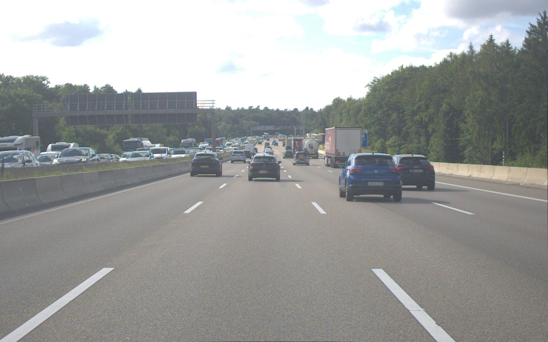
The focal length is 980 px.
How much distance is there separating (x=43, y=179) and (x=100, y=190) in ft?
24.1

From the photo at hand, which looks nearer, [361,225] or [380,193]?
[361,225]

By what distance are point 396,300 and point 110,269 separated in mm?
4180

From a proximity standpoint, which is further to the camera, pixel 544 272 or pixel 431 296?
pixel 544 272

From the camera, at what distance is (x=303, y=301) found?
33.2ft

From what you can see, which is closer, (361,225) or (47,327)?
(47,327)

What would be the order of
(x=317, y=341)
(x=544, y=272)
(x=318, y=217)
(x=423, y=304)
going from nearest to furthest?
(x=317, y=341) < (x=423, y=304) < (x=544, y=272) < (x=318, y=217)

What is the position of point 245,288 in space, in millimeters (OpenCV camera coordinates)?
(-302, 1375, 11201)

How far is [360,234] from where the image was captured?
18.4m

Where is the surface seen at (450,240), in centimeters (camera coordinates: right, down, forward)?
(318, 129, 1746)

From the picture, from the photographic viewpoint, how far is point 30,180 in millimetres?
25992

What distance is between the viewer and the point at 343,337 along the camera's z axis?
825 centimetres

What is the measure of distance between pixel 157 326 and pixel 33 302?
2.04 metres

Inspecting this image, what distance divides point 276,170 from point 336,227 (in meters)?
31.3

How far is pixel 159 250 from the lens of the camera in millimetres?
15237

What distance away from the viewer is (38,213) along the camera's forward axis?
24135 millimetres

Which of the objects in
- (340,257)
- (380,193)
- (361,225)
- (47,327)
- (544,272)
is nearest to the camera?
(47,327)

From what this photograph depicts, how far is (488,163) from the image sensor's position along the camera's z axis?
195 ft

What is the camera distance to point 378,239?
17389 mm

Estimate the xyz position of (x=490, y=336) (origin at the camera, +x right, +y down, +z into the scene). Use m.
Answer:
(1.84, 1.42, 8.24)

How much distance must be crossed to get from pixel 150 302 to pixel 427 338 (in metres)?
3.24

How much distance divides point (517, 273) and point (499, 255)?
2.01 metres

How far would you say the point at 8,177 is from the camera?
82.5 ft
